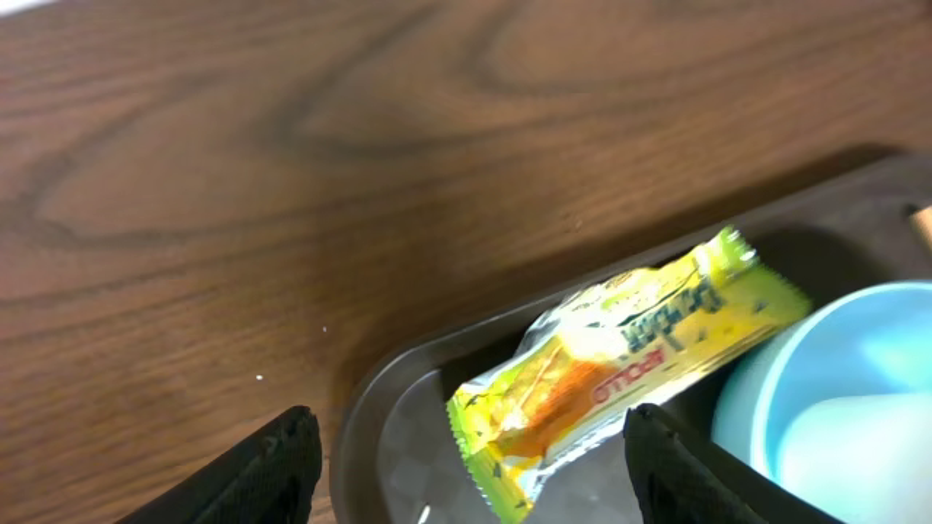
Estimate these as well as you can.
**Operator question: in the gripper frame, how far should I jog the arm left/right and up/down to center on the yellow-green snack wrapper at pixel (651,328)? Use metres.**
right 0.071; down 0.031

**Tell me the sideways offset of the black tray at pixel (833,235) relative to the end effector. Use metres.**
right 0.160

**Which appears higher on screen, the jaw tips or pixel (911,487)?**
the jaw tips

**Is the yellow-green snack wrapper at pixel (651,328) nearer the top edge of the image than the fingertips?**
yes

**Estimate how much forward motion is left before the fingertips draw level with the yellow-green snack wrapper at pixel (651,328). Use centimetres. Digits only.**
8.2

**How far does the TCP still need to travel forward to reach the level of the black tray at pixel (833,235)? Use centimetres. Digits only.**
11.9

